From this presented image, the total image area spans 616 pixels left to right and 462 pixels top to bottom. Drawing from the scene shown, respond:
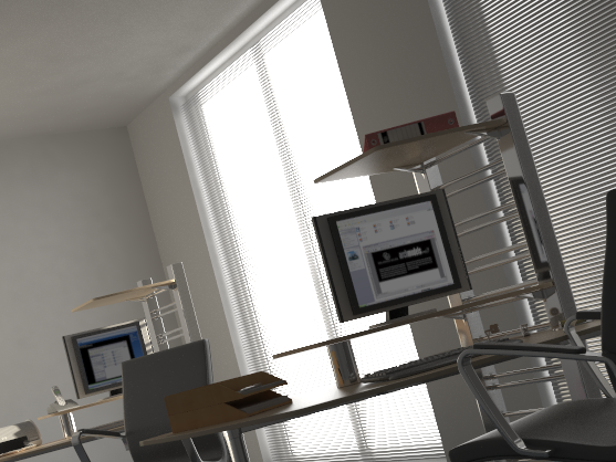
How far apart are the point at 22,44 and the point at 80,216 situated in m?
2.11

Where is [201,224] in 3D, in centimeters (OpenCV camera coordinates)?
(-78, -4, 716)

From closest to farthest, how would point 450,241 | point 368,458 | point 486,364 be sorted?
point 486,364 < point 450,241 < point 368,458

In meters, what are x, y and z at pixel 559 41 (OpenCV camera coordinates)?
(1.09, -0.82, 4.41)

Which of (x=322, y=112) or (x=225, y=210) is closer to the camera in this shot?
(x=322, y=112)

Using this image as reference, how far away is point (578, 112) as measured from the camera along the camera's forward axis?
437 centimetres

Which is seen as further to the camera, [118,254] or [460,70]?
[118,254]

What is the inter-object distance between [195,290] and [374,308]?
13.8 feet

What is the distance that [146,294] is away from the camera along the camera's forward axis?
19.9 feet

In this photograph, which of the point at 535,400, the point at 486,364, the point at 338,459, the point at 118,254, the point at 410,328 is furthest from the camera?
the point at 118,254

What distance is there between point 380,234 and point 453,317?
0.55m

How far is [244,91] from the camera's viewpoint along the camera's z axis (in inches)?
257

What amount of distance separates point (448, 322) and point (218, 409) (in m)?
2.50

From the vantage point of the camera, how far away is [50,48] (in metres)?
5.82

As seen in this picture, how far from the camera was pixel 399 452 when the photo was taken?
577cm

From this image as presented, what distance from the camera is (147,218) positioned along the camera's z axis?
7835 millimetres

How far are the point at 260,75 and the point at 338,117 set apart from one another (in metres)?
0.84

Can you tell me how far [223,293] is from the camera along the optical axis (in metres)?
7.12

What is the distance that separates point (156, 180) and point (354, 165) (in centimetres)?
439

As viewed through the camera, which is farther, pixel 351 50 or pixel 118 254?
pixel 118 254

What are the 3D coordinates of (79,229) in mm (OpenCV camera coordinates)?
(-1768, -14, 7497)

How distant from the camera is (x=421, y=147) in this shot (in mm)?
3493

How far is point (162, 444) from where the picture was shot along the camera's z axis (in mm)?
4497
